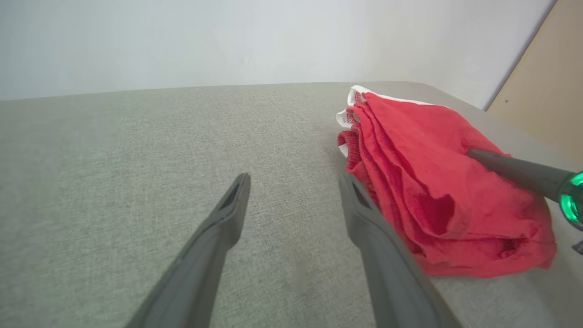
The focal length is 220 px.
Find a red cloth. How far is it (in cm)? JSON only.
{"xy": [454, 231], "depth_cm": 14.0}
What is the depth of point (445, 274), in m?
0.155
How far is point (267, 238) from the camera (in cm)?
15.3
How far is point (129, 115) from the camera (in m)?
0.242
